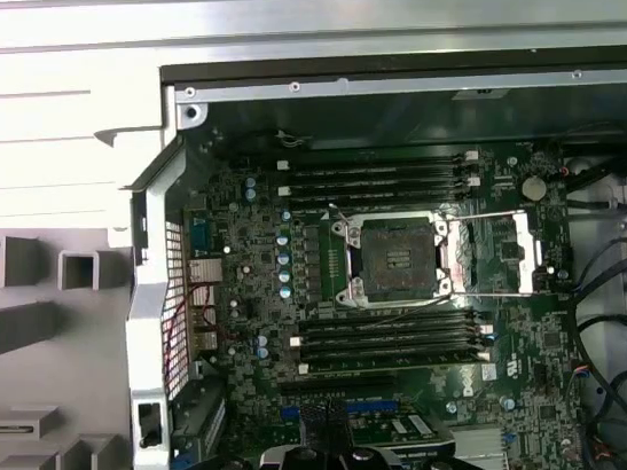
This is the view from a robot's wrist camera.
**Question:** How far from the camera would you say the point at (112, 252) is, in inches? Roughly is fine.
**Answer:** 14 in

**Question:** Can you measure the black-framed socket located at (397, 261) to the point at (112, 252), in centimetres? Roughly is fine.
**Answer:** 23 cm

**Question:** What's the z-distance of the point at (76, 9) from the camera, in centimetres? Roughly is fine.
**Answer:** 38 cm

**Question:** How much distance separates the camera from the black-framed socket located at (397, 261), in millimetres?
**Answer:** 365 mm

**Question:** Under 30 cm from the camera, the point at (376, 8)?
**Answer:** no

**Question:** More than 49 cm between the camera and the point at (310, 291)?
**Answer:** no

